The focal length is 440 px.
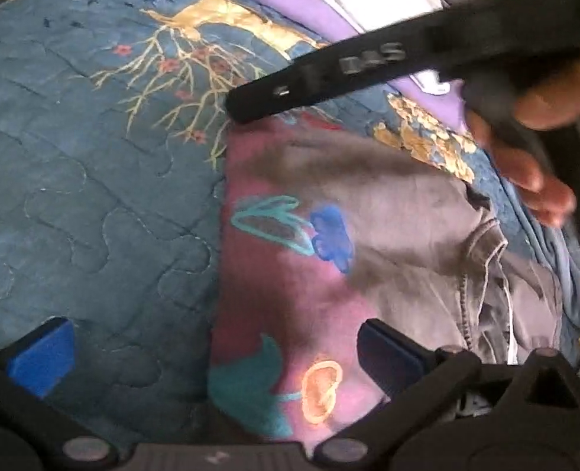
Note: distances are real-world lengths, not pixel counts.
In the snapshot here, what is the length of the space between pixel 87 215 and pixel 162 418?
96 mm

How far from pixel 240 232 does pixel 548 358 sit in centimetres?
14.3

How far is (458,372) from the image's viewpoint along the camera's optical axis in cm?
8.8

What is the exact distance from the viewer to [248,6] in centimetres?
31.5

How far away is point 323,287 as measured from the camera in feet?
0.629

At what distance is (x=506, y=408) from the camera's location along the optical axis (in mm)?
70

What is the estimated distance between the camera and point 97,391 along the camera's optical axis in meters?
0.156

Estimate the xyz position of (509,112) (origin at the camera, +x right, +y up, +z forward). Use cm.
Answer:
(8.9, 4.6, 15.4)

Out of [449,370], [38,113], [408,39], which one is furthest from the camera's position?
[38,113]

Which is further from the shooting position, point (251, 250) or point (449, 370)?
point (251, 250)

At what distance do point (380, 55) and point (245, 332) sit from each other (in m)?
0.121

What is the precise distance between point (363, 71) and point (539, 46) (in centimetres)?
6.7

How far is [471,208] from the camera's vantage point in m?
0.282

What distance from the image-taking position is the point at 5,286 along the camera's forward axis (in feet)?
0.497

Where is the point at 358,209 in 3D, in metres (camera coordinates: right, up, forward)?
(0.036, 0.013, 0.226)

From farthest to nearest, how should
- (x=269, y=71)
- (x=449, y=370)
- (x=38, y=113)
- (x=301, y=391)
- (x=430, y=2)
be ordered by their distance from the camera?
(x=430, y=2)
(x=269, y=71)
(x=38, y=113)
(x=301, y=391)
(x=449, y=370)

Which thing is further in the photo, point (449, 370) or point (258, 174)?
point (258, 174)

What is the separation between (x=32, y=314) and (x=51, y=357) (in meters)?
0.059

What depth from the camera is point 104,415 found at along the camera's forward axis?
15.3 cm

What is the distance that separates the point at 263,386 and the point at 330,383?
0.028m

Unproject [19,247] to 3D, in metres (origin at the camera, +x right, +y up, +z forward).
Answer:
(-0.114, -0.006, 0.161)

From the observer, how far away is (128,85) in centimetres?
22.5

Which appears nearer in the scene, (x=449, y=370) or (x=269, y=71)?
(x=449, y=370)
